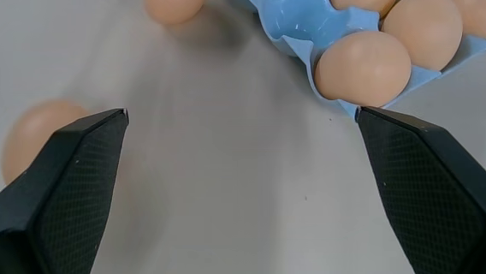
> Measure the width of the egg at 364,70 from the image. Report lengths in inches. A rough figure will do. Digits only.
2
